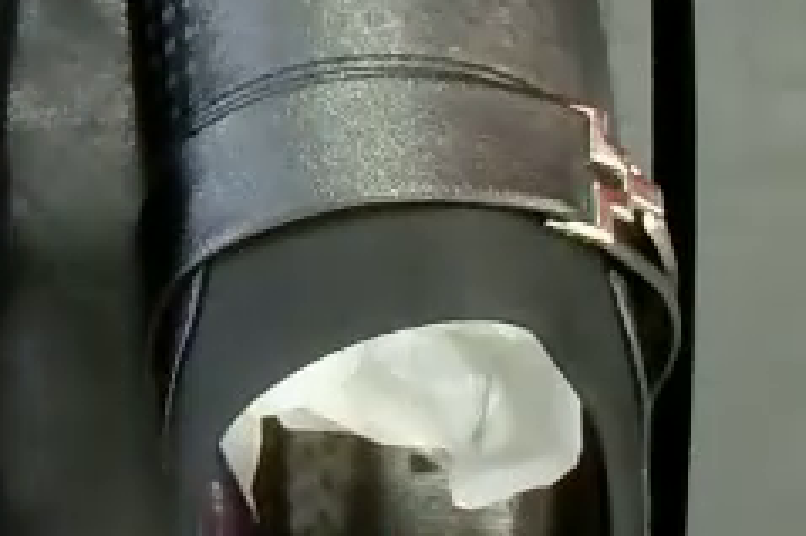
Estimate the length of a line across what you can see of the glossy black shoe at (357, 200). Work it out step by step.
Physical size ≈ 7.2 cm
Opposite edges: (148, 223), (631, 171)
Apparent size = √((631 - 148)² + (223 - 171)²) = 486 px
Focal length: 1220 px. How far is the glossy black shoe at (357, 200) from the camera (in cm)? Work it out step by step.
Depth = focal length × physical size / apparent size = 1220 × 7.2 / 486 = 18.1 cm
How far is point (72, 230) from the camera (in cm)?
25.1
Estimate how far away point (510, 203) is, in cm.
16.3
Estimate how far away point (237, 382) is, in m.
0.160
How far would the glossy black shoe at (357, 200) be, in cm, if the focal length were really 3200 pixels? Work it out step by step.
Depth = focal length × physical size / apparent size = 3200 × 7.2 / 486 = 47.4 cm
